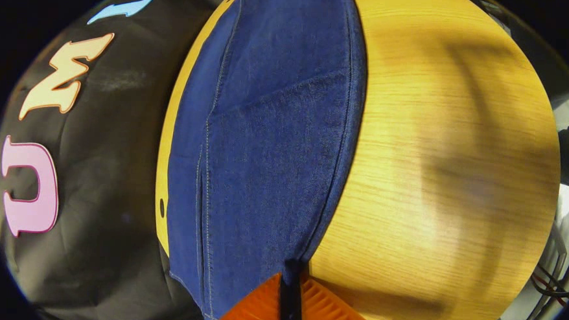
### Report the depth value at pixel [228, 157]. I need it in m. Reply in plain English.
From the viewpoint of this photo, pixel [228, 157] is 0.200 m away.

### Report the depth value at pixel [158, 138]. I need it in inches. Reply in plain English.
The depth of pixel [158, 138] is 24.3 in.

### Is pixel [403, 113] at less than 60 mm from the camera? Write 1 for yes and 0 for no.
0

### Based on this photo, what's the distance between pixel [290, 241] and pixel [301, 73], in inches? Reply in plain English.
In the real scene, pixel [290, 241] and pixel [301, 73] are separated by 5.4 in, point to point.

